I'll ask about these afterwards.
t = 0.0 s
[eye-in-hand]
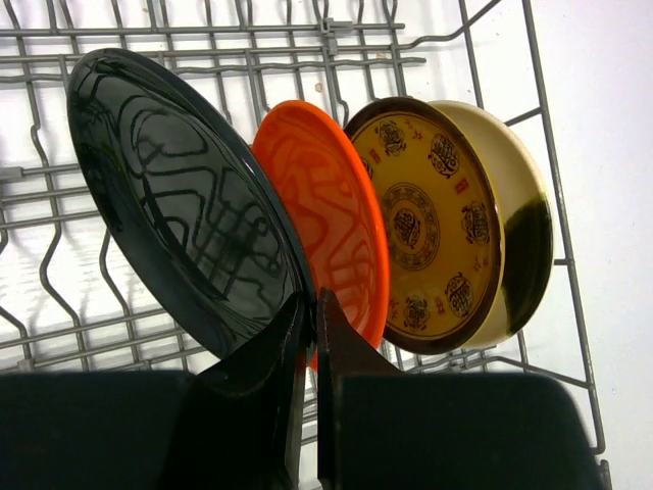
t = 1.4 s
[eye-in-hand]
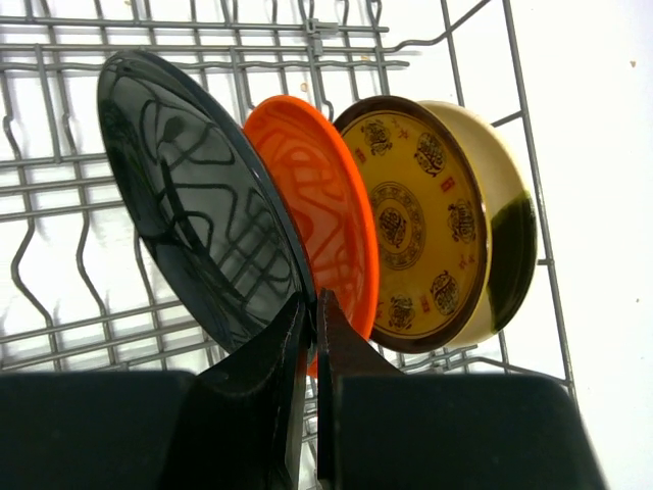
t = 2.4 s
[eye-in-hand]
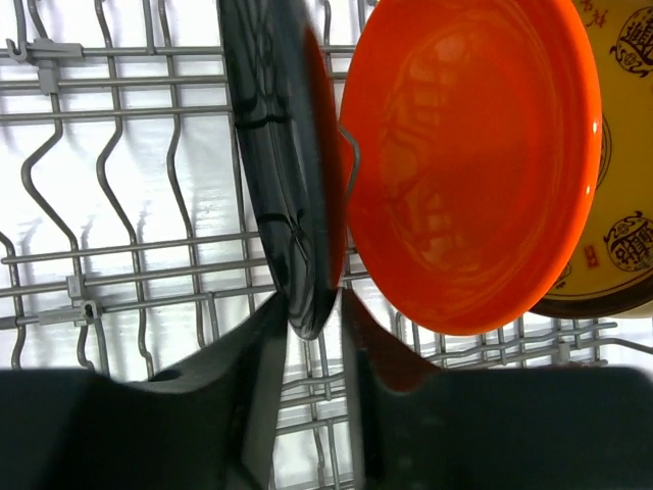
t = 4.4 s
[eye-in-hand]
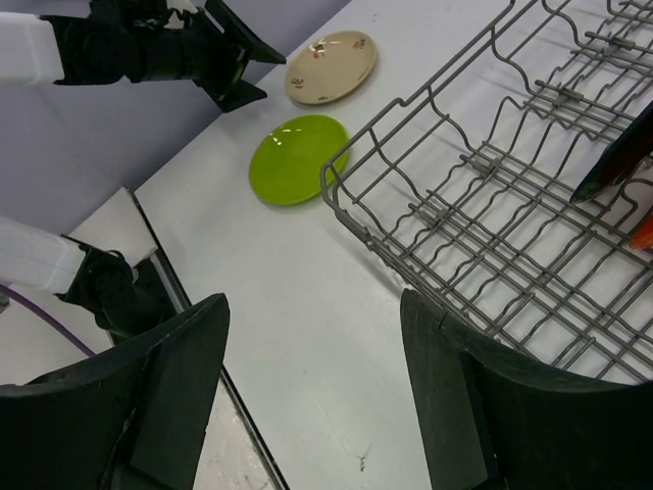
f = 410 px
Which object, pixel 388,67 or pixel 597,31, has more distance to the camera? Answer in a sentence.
Pixel 388,67 sits farther back.
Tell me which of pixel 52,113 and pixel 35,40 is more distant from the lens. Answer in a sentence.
Pixel 52,113 is further.
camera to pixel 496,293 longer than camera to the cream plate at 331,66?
no
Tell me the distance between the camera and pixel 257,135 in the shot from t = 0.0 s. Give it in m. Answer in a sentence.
Its depth is about 0.238 meters.
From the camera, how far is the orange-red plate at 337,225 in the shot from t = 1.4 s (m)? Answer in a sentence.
It's 0.186 meters away.
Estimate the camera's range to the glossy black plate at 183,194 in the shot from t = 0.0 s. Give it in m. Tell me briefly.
0.175 meters, roughly.
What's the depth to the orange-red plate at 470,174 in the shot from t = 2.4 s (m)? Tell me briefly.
Around 0.153 meters.
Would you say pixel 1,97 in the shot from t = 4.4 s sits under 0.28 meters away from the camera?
no
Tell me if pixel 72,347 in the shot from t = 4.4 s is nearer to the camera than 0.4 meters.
no
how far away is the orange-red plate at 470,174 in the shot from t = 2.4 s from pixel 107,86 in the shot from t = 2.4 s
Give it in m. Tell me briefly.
~0.184 meters
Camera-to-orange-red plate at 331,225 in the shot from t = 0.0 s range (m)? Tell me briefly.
0.200 meters or so.
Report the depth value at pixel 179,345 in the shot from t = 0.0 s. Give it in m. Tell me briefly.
Looks like 0.266 meters.
